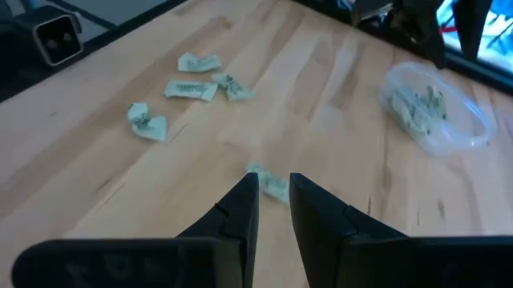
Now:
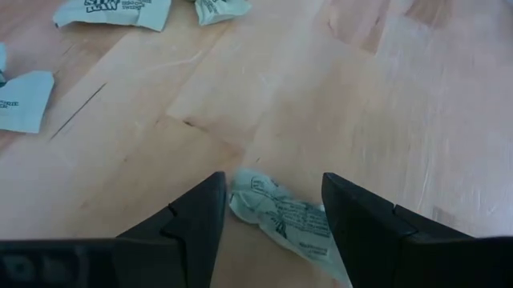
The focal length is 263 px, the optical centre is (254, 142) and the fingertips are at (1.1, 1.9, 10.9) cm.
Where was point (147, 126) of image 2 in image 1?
[209, 143]
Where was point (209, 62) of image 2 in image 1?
[234, 118]
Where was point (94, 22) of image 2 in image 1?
[181, 96]
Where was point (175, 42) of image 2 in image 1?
[217, 108]
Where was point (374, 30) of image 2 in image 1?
[312, 109]
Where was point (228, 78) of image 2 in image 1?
[243, 126]
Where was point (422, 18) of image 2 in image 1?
[336, 104]
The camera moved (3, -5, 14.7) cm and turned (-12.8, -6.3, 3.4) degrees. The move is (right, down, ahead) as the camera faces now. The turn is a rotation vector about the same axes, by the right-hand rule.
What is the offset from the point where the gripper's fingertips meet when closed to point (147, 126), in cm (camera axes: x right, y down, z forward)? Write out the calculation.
Same point in image 1: (209, 143)
Lens distortion: small
With the camera's turn undone = (209, 143) rotated by (12.8, 6.3, -3.4) degrees = (236, 86)
Disparity in x = 236 - 147 = 89 px
Pixels from centre = 236 - 254 = -18 px
Depth = (focal length * move right - pixels from centre * move ahead) / disparity = (263 * 3 - (-18) * 14.7) / 89 = (789 - (-264.6)) / 89 = 1053.6 / 89 = 11.8 cm
Right of the camera = (x - centre x) * depth / focal length = (147 - 254) * 11.8 / 263 = -4.8 cm
Down from the camera = (y - centre y) * depth / focal length = (126 - 142) * 11.8 / 263 = -0.7 cm
Offset = (right, down, depth) - fingertips = (-4.8, -0.7, 11.8) - (1.1, 1.9, 10.9) = (-5.9, -2.6, 0.9) cm
Would the fingertips close on that exact spot? no
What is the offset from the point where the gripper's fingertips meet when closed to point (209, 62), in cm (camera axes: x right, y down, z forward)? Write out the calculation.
Same point in image 1: (234, 118)
Lens distortion: small
With the camera's turn undone = (234, 118) rotated by (12.8, 6.3, -3.4) degrees = (260, 57)
Disparity in x = 260 - 209 = 51 px
Pixels from centre = 260 - 254 = 6 px
Depth = (focal length * move right - pixels from centre * move ahead) / disparity = (263 * 3 - 6 * 14.7) / 51 = (789 - 88.2) / 51 = 700.8 / 51 = 13.7 cm
Right of the camera = (x - centre x) * depth / focal length = (209 - 254) * 13.7 / 263 = -2.3 cm
Down from the camera = (y - centre y) * depth / focal length = (62 - 142) * 13.7 / 263 = -4.2 cm
Offset = (right, down, depth) - fingertips = (-2.3, -4.2, 13.7) - (1.1, 1.9, 10.9) = (-3.4, -6.1, 2.8) cm
Would the fingertips close on that exact spot? no
